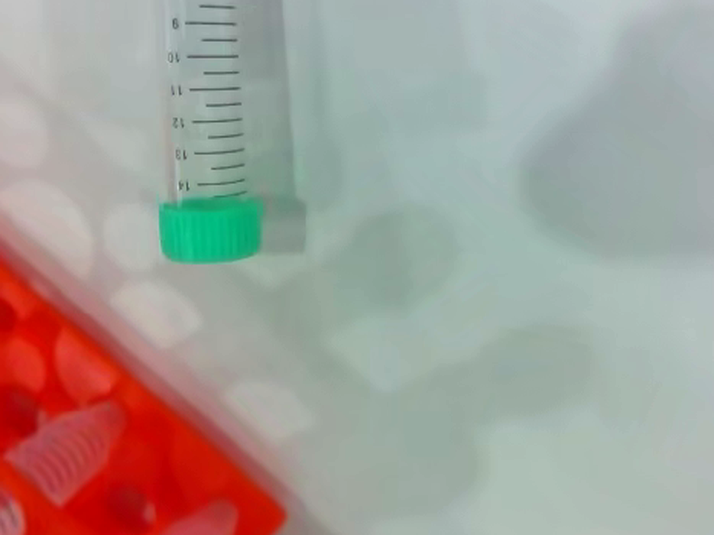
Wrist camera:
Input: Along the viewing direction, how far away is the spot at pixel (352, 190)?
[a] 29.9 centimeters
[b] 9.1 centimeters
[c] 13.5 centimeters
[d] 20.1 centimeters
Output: d
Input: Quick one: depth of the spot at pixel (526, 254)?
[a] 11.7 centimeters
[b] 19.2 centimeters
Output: b
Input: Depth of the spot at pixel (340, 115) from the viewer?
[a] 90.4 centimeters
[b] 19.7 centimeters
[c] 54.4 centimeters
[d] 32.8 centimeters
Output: b
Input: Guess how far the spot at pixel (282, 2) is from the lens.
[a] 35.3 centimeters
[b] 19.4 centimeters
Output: b
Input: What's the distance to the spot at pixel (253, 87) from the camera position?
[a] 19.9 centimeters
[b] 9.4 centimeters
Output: a
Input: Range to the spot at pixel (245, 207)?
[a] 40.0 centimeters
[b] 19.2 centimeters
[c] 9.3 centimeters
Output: b
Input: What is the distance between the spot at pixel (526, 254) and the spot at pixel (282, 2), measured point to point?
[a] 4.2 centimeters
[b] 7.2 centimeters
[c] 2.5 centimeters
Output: b
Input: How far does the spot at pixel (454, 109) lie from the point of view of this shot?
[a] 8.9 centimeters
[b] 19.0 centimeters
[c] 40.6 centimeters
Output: b
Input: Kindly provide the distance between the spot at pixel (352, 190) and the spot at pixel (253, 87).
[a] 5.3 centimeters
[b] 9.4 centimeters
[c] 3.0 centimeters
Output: c
